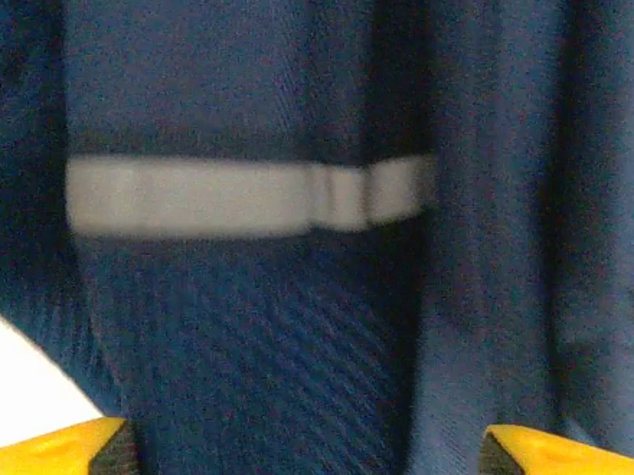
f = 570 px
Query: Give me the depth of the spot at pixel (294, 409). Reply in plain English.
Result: It's roughly 9.4 cm from the lens.
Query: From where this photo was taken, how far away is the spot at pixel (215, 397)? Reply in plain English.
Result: I'd estimate 9.1 cm.
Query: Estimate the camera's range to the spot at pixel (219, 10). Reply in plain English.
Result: About 7.9 cm from the camera.
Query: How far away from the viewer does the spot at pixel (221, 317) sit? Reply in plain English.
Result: 8.9 cm or so.
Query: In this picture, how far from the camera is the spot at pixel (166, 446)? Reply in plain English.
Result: Around 9.2 cm.
